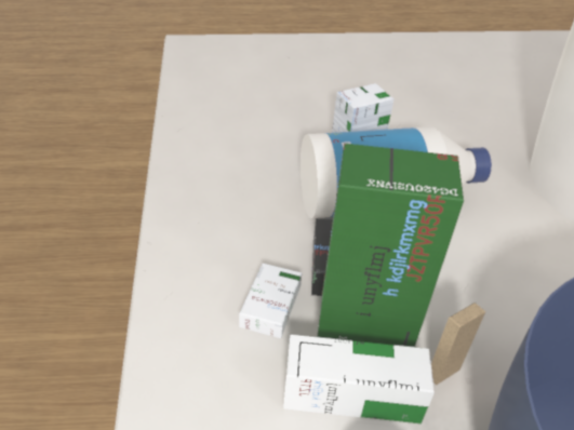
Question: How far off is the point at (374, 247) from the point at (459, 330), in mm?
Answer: 72

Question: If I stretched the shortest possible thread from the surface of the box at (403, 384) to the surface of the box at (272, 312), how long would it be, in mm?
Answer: 24

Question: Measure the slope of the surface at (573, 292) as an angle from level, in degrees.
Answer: 89

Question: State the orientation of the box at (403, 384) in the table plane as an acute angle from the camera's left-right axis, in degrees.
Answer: 4

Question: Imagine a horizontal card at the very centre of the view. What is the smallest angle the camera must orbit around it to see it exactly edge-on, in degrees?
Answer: 41

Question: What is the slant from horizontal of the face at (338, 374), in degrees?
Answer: 1

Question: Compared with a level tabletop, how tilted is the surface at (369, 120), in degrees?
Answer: 90

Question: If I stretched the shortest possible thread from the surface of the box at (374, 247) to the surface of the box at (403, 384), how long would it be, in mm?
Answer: 15

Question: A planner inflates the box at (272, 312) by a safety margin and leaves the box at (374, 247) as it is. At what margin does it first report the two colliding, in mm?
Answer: 19

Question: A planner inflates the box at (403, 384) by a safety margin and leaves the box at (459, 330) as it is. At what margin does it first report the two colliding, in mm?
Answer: 8

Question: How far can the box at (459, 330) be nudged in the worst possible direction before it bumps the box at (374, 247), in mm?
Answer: 14

